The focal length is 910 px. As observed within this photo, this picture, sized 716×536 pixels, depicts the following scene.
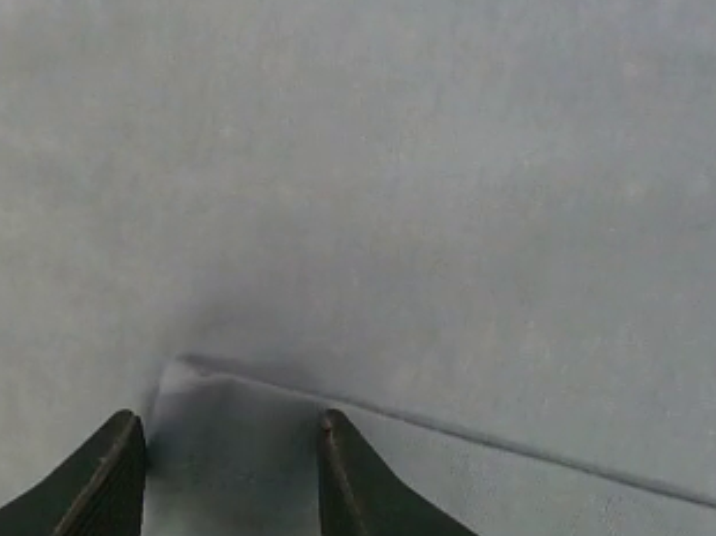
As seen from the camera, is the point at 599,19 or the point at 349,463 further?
the point at 599,19

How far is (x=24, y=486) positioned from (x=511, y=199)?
97 millimetres

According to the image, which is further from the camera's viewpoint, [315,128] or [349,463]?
[315,128]

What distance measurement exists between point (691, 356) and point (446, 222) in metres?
0.046

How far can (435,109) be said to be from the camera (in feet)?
0.468

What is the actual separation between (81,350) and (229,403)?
0.087 feet

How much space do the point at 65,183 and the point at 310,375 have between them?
0.167ft

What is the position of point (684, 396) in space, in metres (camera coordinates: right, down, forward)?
(0.053, 0.021, 0.153)

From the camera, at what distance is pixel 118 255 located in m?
0.146

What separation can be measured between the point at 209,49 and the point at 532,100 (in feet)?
0.164

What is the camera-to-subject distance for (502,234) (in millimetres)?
147

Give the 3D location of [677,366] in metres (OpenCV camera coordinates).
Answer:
(0.051, 0.016, 0.152)

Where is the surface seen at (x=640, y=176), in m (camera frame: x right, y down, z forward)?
(0.043, -0.014, 0.146)

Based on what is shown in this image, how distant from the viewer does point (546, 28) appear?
0.141 meters

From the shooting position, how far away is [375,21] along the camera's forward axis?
140 mm

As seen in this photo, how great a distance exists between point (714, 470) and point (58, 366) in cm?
11.2

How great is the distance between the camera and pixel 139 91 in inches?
5.56

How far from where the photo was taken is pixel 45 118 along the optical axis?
0.142 m

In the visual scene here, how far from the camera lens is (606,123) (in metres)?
0.144

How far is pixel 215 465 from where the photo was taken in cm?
15.4
